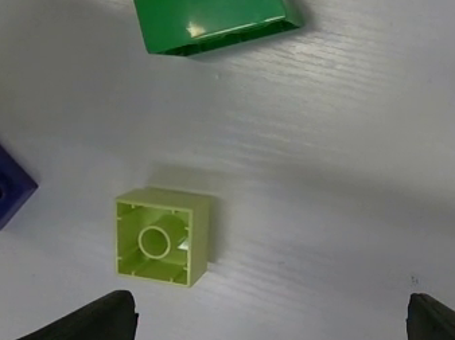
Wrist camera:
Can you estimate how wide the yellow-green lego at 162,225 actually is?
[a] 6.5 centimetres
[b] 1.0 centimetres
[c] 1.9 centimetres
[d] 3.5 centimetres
[d] 3.5 centimetres
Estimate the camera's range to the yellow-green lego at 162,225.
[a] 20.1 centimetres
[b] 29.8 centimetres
[a] 20.1 centimetres
